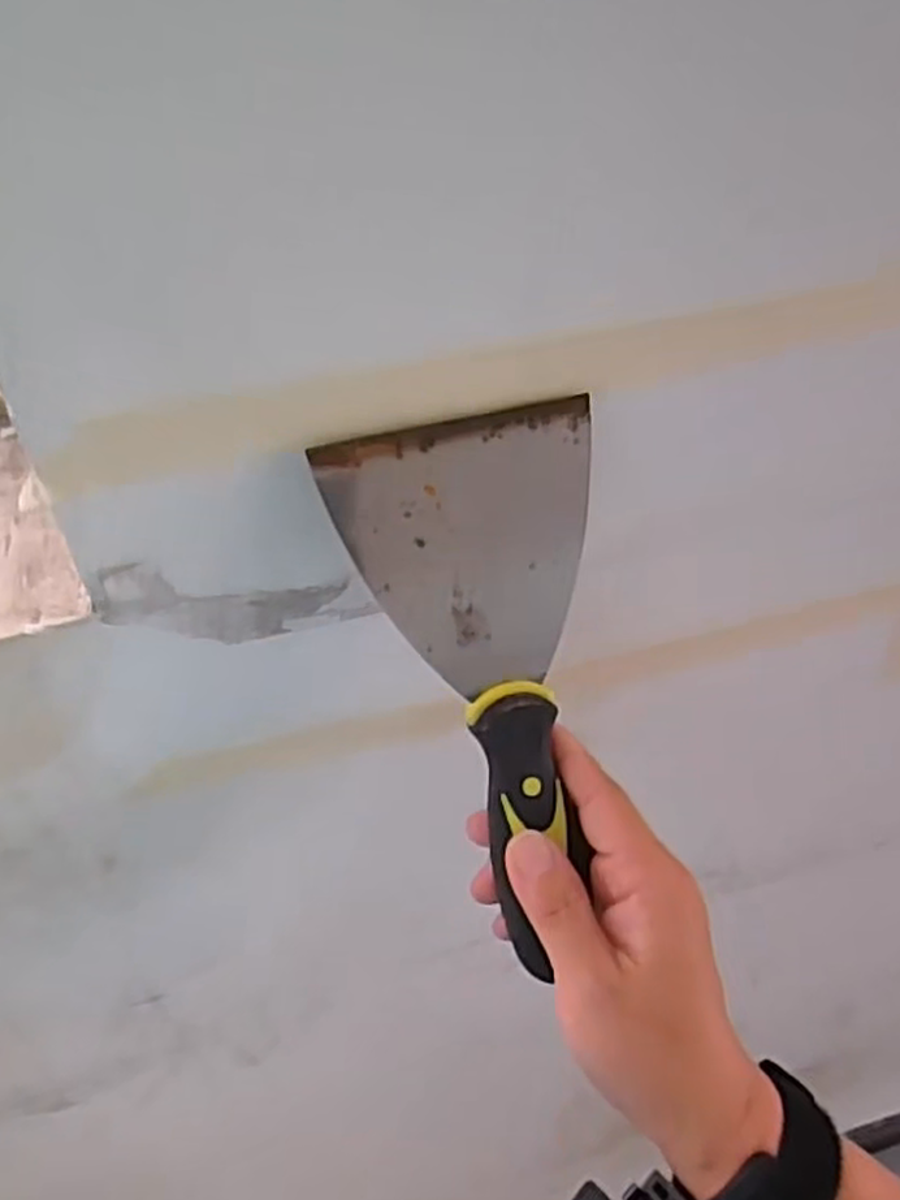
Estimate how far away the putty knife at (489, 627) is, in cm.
31.0
